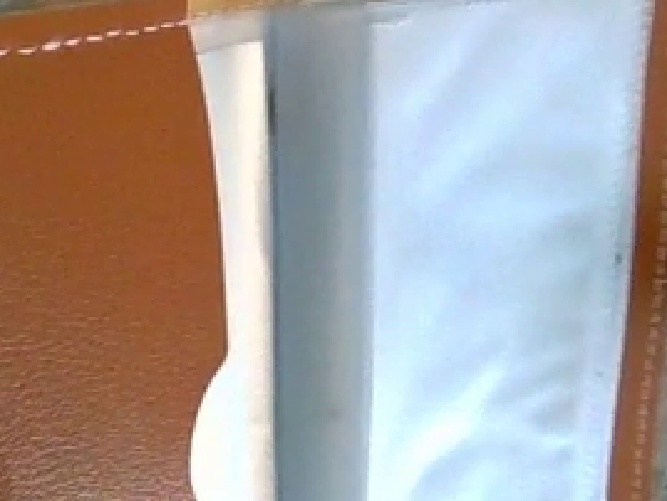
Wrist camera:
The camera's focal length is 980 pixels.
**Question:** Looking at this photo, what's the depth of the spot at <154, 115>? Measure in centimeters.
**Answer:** 9.6 cm.

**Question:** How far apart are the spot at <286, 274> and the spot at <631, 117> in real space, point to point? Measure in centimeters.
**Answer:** 6.3 cm.

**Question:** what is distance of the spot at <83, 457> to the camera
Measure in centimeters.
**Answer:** 9.6 cm.

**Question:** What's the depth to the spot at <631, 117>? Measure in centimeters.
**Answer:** 15.7 cm.

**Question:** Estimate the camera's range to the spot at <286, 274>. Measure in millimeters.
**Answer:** 126 mm.

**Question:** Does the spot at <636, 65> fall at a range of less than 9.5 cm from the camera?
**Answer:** No.

